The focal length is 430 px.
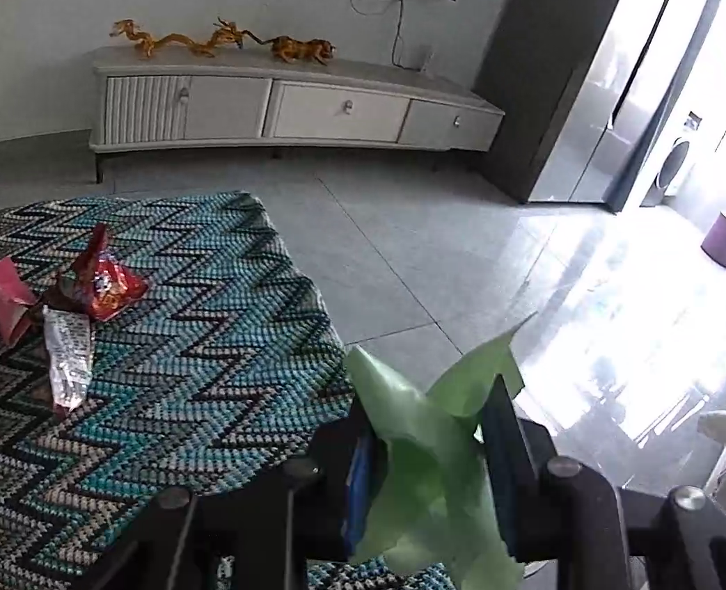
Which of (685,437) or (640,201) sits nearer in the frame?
(685,437)

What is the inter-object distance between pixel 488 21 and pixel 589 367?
1.771m

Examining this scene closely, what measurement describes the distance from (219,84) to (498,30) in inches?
59.07

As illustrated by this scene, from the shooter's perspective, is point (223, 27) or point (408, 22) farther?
point (408, 22)

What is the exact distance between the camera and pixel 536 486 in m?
0.072

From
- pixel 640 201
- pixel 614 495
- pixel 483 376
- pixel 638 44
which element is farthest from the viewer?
pixel 640 201

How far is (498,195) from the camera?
2.001m

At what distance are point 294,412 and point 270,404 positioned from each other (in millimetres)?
19

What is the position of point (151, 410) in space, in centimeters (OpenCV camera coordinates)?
(-15.3, 8.2, 27.1)

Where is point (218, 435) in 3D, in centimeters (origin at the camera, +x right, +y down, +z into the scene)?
(-10.2, 9.6, 27.3)

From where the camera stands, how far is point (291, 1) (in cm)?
137.3

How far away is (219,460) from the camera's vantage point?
259 millimetres

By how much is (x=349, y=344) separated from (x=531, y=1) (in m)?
1.887

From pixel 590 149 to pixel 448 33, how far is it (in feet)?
3.150

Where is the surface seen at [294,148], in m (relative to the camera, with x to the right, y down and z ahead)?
(-0.316, -0.632, 1.784)

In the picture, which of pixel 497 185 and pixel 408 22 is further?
pixel 497 185

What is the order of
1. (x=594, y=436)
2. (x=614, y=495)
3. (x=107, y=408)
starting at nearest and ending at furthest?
(x=614, y=495), (x=107, y=408), (x=594, y=436)

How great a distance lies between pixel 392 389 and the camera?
0.101 m

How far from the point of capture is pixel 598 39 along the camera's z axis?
1.404 m

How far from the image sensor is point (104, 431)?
246 mm

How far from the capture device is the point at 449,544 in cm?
10.0

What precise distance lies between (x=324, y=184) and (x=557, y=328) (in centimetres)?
100.0

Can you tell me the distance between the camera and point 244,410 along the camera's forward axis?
29.3 centimetres
